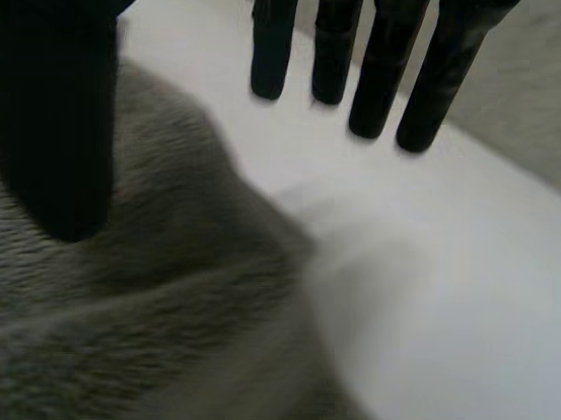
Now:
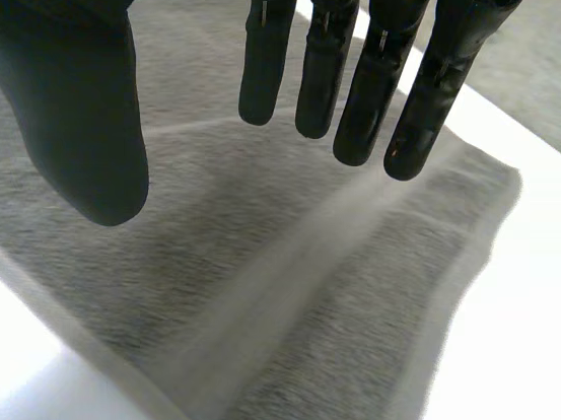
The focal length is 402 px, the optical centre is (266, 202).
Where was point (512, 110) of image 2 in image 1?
out of view
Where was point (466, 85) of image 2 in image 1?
[552, 190]
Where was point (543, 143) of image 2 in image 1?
out of view
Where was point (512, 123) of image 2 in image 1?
out of view
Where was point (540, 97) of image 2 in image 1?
out of view
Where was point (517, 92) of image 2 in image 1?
out of view
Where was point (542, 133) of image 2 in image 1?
out of view
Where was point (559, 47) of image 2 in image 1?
out of view
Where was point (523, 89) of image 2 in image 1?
out of view
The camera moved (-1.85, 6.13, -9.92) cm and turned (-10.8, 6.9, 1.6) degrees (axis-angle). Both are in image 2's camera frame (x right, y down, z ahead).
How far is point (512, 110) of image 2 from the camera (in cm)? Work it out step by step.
In image 1: out of view, so can't triangulate
Estimated depth ≈ 58.3 cm
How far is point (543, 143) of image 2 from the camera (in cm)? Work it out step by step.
In image 1: out of view, so can't triangulate
Estimated depth ≈ 56.5 cm
